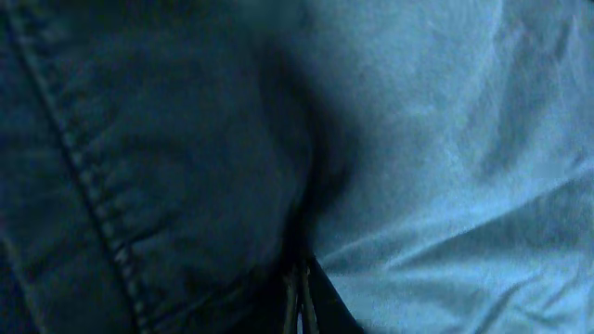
What's the z-distance of the surface at [314, 151] from the camera? Round it. Say it as you would aloud.
Answer:
ten centimetres
What's the depth to the surface at [216, 104]? Round it. Say it as you would aloud.
Answer:
nine centimetres
How far back from the lens is the shorts at [186, 186]? Round it. Say it as you would aloud.
Answer:
nine centimetres
Tell me how far it is between the surface at [314, 151] and the shorts at [186, 186]. Round it. Say it as you would aloud.
Answer:
four centimetres
